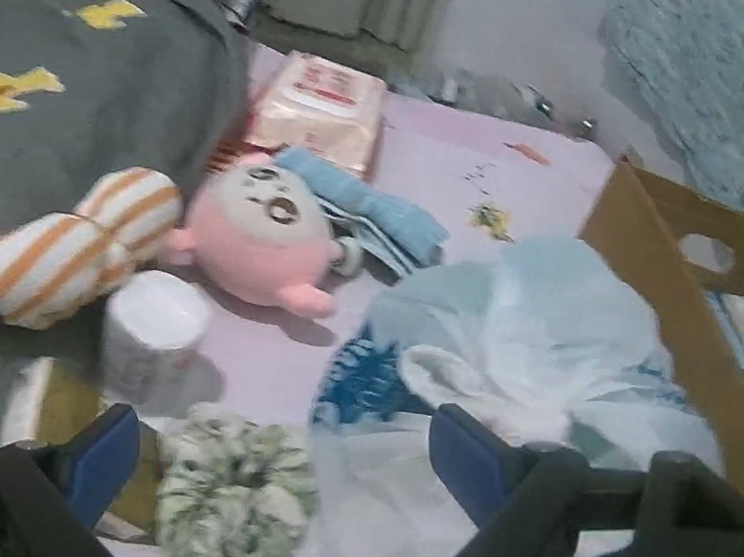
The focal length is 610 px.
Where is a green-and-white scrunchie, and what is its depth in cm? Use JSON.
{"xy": [234, 500], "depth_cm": 25.5}
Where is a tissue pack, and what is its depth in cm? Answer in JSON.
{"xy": [319, 109], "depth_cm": 51.1}
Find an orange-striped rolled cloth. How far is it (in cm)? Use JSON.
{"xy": [67, 256], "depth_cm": 24.8}
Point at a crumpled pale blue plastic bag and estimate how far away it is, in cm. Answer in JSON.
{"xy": [507, 337], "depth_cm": 27.7}
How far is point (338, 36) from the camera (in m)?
2.33
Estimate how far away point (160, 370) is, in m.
0.28
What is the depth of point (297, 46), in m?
2.15
